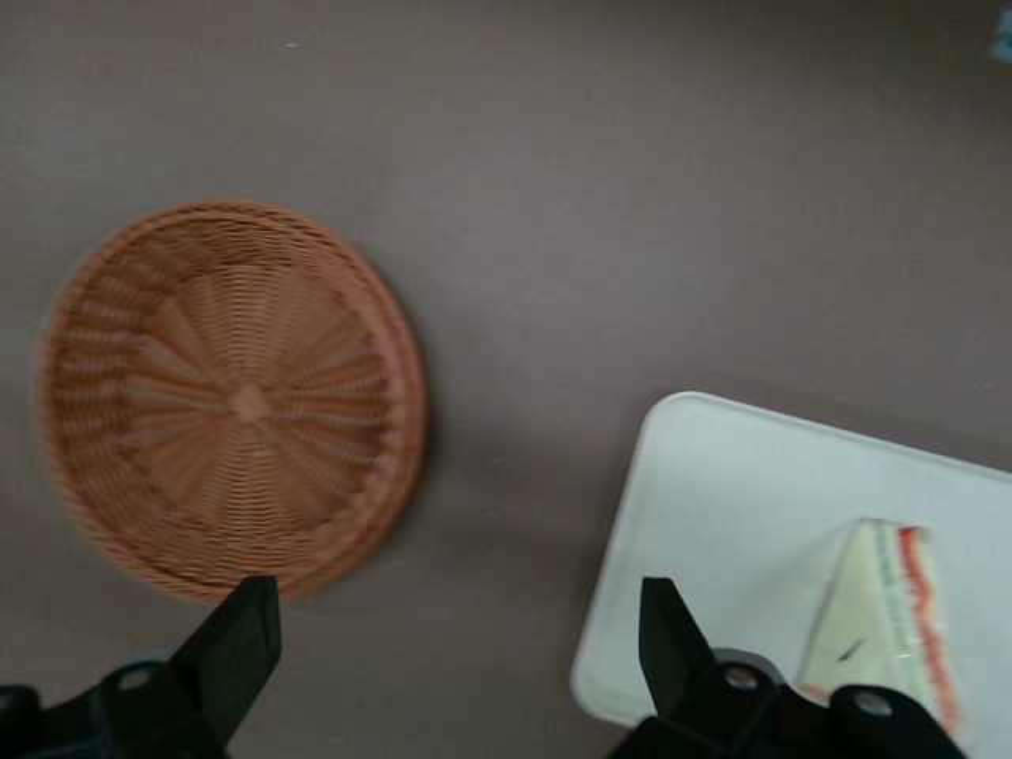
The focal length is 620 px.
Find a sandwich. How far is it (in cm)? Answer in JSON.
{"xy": [886, 622], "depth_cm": 41.2}
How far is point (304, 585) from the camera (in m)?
0.44
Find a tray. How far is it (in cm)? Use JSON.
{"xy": [745, 522], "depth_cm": 46.2}
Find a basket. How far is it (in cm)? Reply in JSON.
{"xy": [230, 396], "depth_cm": 47.7}
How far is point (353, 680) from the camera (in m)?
0.50
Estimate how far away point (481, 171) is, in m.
0.46
